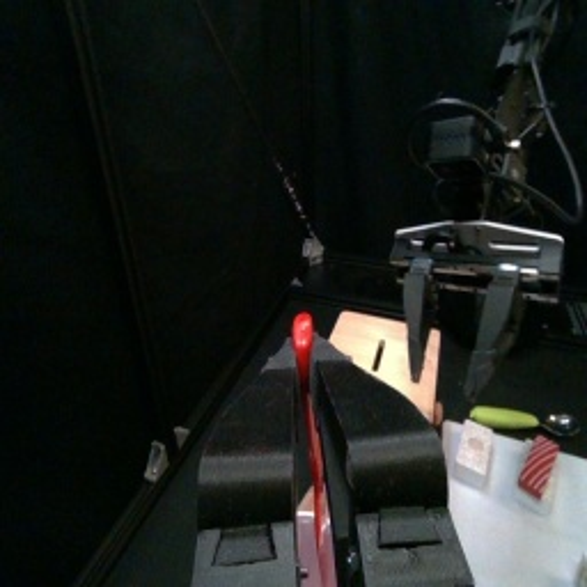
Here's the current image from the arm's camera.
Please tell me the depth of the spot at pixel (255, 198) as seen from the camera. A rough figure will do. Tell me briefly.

It's about 66 centimeters away.

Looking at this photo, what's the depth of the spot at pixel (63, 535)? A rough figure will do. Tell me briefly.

I'd estimate 37 centimeters.

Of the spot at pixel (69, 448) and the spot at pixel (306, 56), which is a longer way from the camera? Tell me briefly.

My answer is the spot at pixel (306, 56).

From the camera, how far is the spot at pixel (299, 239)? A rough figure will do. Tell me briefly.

87 centimeters.

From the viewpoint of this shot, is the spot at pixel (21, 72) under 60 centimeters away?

yes

